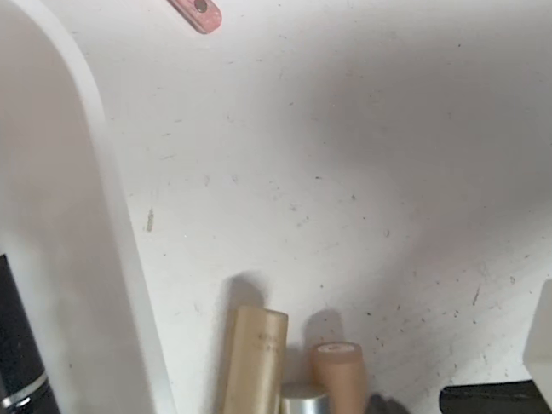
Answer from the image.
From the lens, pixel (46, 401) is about 18.0 cm away.
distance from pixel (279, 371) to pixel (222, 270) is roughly 4.1 cm
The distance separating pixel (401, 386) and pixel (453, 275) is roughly 6.2 cm.
